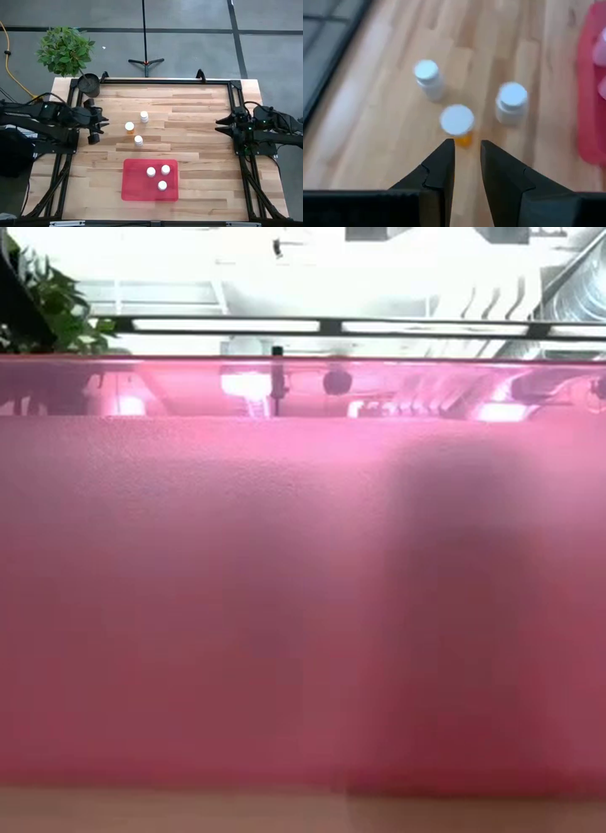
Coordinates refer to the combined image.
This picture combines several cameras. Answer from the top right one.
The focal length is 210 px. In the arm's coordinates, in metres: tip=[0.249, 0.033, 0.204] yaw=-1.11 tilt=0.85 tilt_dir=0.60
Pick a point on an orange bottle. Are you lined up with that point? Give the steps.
Orange bottle: at (457, 123)
Where the gripper would land if lowered straight down: (482, 195)
Offset right in the picture ≈ -0.024 m
Offset up in the picture ≈ 0.084 m
Picture right, in the arm's axes = (cos(yaw), sin(yaw)) = (cos(-1.11), sin(-1.11)) = (0.445, -0.896)
Picture up, in the arm's axes = (-sin(yaw), cos(yaw)) = (0.896, 0.445)
Move = offset right · picture right + offset up · picture up = -0.024 · (0.445, -0.896) + 0.084 · (0.896, 0.445) = (0.065, 0.059) m
New position = tip + move = (0.249, 0.033) + (0.065, 0.059) = (0.314, 0.092) m
Distance to move = √(0.065² + 0.059²) = 0.088 m
Lined up (within 0.02 m)? 0.088 ≥ 0.02, so no
